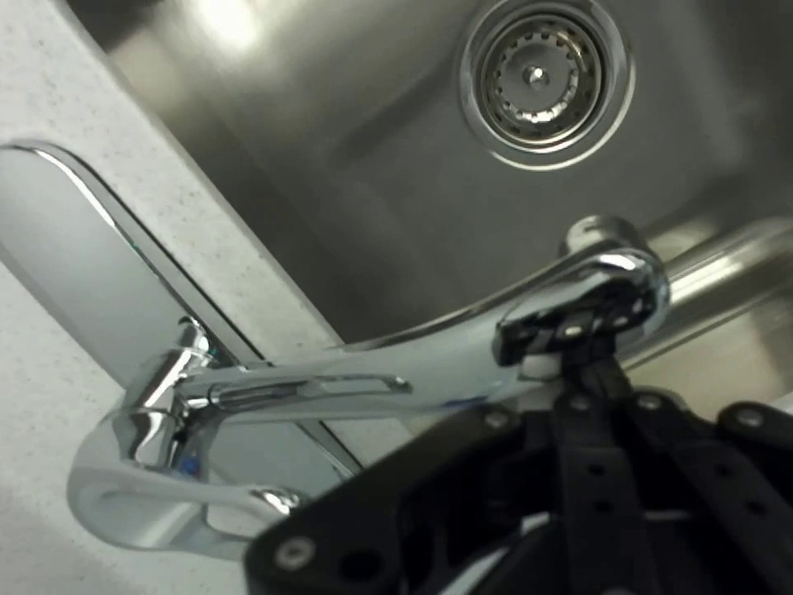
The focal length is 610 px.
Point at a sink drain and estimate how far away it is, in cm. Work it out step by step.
Pixel: (548, 73)
Edge pixels: (461, 84), (632, 84)
Span in the image = 632 - 461 = 171 px
Real span: about 11.5 cm
Distance = focal length * real span / span in the image = 610 * 11.5 / 171 = 41.0 cm
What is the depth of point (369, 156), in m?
0.417
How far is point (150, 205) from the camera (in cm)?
27.2
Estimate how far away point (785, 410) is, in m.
0.335
